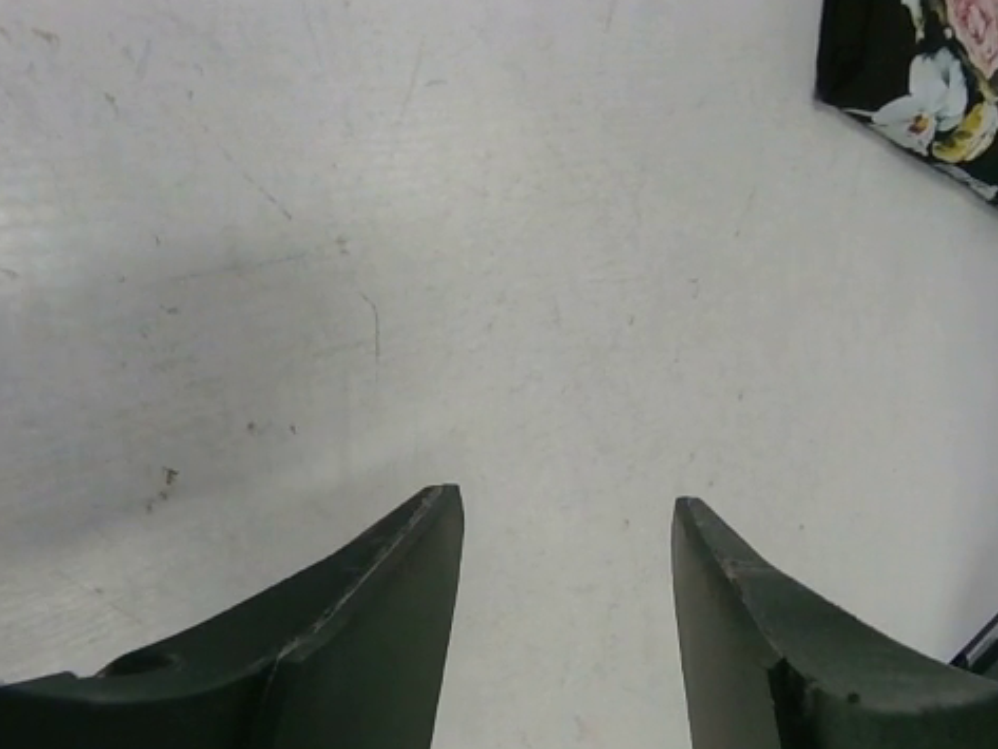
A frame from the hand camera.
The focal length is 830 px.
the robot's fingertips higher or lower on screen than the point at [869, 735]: higher
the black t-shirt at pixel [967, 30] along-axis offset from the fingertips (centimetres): 32.4
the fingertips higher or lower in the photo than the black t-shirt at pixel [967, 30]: lower
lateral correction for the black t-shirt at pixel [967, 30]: right
